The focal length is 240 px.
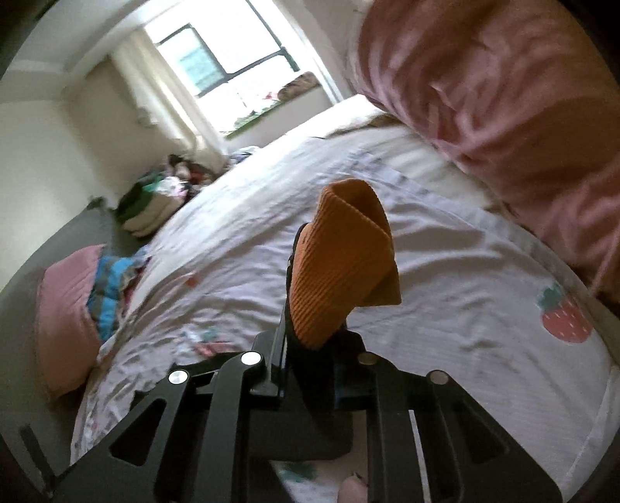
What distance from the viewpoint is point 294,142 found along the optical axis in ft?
3.711

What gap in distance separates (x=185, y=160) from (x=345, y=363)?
2635 millimetres

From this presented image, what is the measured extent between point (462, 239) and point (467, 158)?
107 millimetres

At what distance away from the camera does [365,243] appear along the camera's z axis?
0.075 m

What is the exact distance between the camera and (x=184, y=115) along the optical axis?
1.882m

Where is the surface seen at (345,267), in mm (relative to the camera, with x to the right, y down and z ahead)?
(12, 4, 76)

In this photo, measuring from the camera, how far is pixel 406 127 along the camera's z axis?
0.591 meters

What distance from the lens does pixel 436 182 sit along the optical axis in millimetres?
358

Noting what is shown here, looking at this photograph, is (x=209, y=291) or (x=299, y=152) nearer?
(x=209, y=291)

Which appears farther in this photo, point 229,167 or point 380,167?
point 229,167

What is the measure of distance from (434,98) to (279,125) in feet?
8.284

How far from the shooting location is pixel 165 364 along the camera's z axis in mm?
385

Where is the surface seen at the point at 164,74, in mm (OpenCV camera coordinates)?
(-1470, -1846, 1573)

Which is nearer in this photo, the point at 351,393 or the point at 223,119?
the point at 351,393

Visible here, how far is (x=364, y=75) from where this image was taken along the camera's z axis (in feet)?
1.434

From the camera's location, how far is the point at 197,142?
2093mm

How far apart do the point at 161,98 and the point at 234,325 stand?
2.631 m

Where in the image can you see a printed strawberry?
(565,317)
